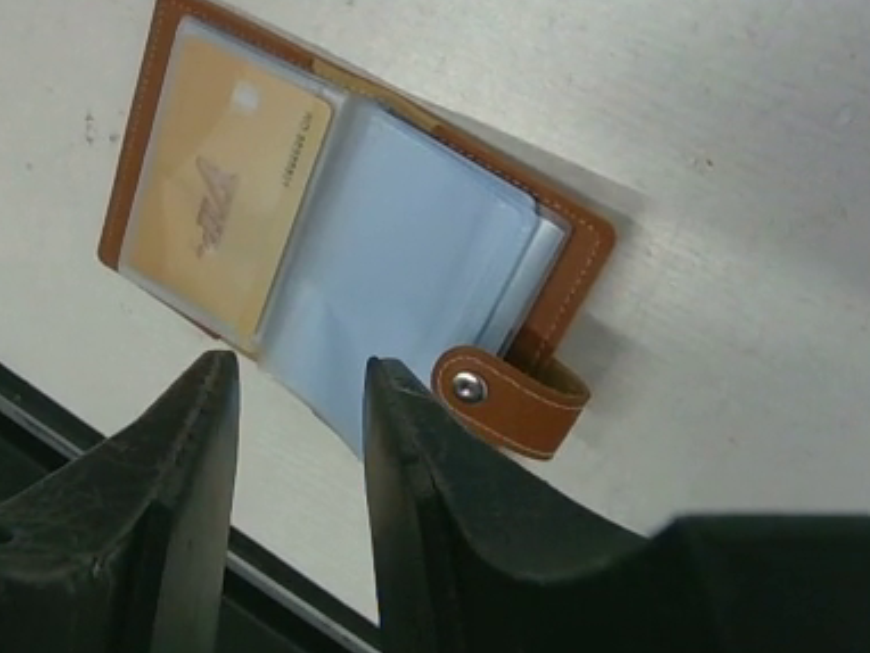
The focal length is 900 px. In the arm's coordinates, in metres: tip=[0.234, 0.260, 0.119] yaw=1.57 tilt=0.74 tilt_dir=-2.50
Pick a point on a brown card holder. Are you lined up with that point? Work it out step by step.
Brown card holder: at (520, 399)
Spot straight below the gripper: (488, 231)
Gap right in the picture ≈ 0.016 m
Gap up in the picture ≈ -0.038 m
Picture right, in the arm's axes = (cos(yaw), sin(yaw)) = (cos(1.57), sin(1.57)) = (0.001, 1.000)
Picture up, in the arm's axes = (-sin(yaw), cos(yaw)) = (-1.000, 0.001)
Move = gap right × picture right + gap up × picture up = 0.016 × (0.001, 1.000) + (-0.038) × (-1.000, 0.001) = (0.038, 0.016) m
New position = tip + move = (0.234, 0.260) + (0.038, 0.016) = (0.272, 0.276) m
Distance to move = √(0.038² + 0.016²) = 0.041 m
Lined up (within 0.02 m)? 0.041 ≥ 0.02, so no
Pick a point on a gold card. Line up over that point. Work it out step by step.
Gold card: at (237, 137)
Spot straight below the gripper: (488, 231)
Gap right in the picture ≈ -0.084 m
Gap up in the picture ≈ 0.016 m
Picture right, in the arm's axes = (cos(yaw), sin(yaw)) = (cos(1.57), sin(1.57)) = (0.001, 1.000)
Picture up, in the arm's axes = (-sin(yaw), cos(yaw)) = (-1.000, 0.001)
Move = gap right × picture right + gap up × picture up = -0.084 × (0.001, 1.000) + 0.016 × (-1.000, 0.001) = (-0.016, -0.084) m
New position = tip + move = (0.234, 0.260) + (-0.016, -0.084) = (0.218, 0.176) m
Distance to move = √((-0.016)² + (-0.084)²) = 0.086 m
Already lined up (within 0.02 m)? 0.086 ≥ 0.02, so no
